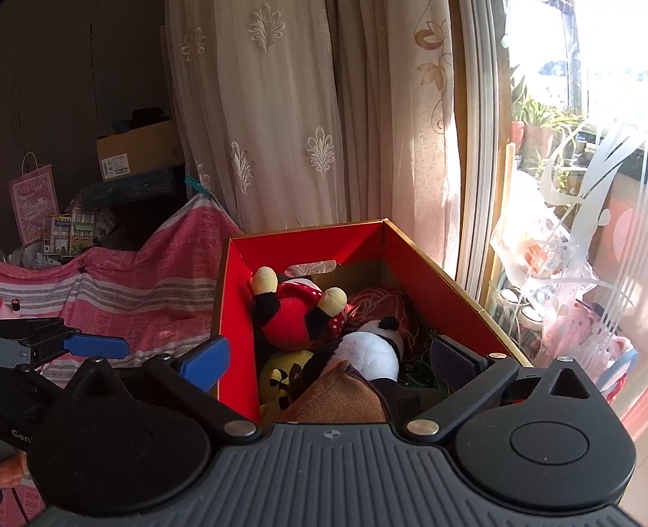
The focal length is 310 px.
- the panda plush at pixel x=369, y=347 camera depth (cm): 27.1
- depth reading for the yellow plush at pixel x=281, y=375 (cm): 33.2
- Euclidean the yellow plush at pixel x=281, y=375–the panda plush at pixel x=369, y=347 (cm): 11.9
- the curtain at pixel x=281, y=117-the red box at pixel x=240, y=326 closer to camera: red box
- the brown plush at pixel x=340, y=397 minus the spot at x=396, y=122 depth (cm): -37.1
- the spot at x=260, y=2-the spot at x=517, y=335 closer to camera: spot at x=260, y=2
